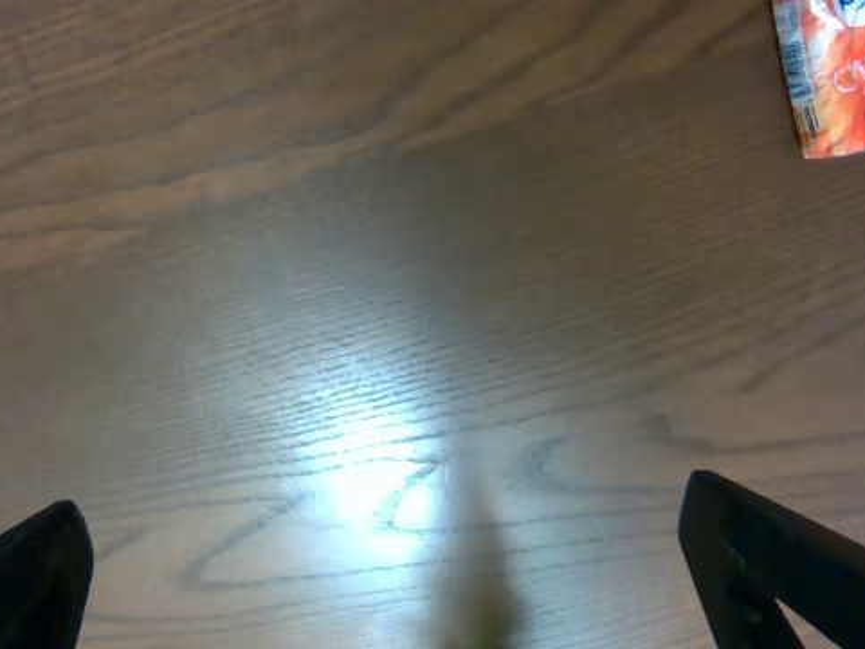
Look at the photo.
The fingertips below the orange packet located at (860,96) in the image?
yes
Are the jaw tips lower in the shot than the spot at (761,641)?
no
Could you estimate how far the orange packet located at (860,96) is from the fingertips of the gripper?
292mm
